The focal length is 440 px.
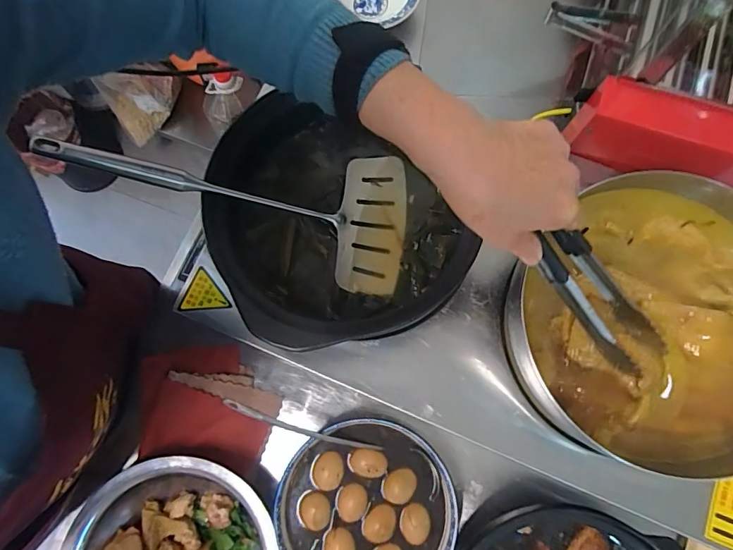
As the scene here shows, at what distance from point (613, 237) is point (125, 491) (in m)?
0.67

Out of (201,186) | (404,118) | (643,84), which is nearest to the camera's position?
(404,118)

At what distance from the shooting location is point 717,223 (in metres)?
0.48

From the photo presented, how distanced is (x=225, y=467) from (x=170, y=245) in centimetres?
107.5

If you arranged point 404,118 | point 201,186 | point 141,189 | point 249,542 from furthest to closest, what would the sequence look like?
1. point 141,189
2. point 249,542
3. point 201,186
4. point 404,118

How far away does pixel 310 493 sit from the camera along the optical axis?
559 millimetres

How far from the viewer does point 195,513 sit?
57.0 cm

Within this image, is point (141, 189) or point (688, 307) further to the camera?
point (141, 189)

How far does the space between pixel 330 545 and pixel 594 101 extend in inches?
24.78

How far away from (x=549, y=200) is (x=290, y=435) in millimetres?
467

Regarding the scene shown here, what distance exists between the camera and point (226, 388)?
2.034 ft

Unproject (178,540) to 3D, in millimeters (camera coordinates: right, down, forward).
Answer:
(-238, 336, 560)

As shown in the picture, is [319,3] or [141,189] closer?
[319,3]

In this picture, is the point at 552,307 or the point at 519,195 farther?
the point at 552,307

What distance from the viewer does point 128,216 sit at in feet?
4.88

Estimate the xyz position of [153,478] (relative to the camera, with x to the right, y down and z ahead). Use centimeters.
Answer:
(-28.0, 26.7, 58.1)

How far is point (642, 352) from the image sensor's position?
463mm

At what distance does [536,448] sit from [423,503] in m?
0.17

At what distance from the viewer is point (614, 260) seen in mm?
481

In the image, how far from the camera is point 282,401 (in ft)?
2.03

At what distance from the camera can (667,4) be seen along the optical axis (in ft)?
1.33

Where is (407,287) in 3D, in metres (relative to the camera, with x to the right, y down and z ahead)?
(0.046, 0.014, 0.501)

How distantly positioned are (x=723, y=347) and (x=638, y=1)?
502 mm
